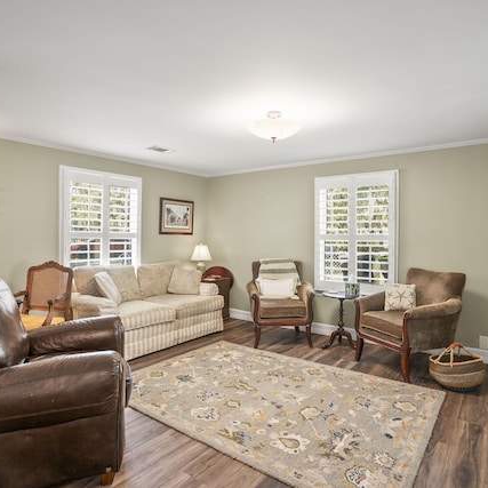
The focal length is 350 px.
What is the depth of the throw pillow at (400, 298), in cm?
385.5
